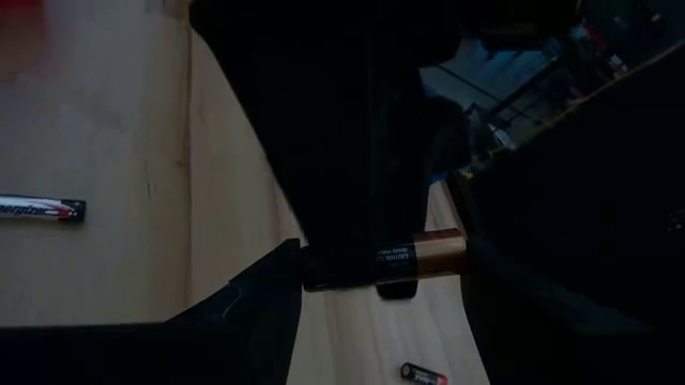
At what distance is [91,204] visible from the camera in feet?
0.778

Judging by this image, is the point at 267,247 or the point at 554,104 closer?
the point at 267,247

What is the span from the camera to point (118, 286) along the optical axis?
0.223 m

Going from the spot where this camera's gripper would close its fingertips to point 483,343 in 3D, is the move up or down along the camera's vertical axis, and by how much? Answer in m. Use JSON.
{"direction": "down", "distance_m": 0.019}

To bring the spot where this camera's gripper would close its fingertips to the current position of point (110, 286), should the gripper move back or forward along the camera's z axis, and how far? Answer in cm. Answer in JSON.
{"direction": "forward", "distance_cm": 11.2}

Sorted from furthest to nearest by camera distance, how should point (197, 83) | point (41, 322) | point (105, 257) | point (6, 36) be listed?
point (197, 83) > point (6, 36) > point (105, 257) > point (41, 322)

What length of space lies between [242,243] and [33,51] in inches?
8.54

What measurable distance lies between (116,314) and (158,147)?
137 mm

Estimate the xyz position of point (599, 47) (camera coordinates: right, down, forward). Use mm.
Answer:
(1869, -1079, 2527)

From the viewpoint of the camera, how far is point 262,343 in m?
0.067

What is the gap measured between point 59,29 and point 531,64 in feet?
12.120

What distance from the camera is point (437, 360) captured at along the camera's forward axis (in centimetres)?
35.7

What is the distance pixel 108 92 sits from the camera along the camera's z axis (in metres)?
0.285

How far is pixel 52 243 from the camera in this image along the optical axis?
214 millimetres

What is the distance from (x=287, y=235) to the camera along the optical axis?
323 millimetres

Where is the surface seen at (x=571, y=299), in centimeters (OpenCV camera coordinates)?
(4.4, 2.1, 6.7)

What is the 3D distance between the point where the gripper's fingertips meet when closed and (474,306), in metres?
0.032

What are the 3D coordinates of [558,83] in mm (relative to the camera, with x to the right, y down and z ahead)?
(1723, -895, 2794)

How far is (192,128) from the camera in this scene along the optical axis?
1.038 feet

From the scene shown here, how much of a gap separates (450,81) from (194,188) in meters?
3.370

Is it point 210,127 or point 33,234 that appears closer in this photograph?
point 33,234

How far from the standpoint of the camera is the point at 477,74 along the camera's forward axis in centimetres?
368.3

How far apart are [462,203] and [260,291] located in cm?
50.1

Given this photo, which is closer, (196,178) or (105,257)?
(105,257)

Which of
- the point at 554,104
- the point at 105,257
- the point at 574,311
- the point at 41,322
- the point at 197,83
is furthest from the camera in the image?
the point at 554,104

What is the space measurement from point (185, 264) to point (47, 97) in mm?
160

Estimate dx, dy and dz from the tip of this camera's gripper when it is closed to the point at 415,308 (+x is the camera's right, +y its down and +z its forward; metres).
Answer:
(0.065, 0.106, 0.266)
